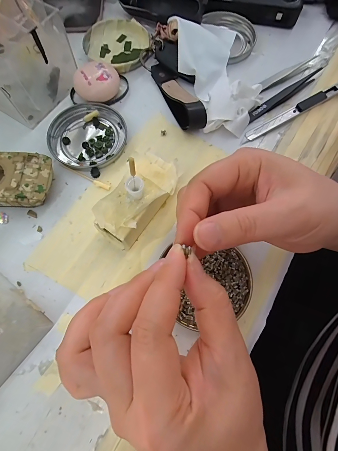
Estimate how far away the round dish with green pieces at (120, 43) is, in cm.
29.8
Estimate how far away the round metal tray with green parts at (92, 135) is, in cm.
25.5
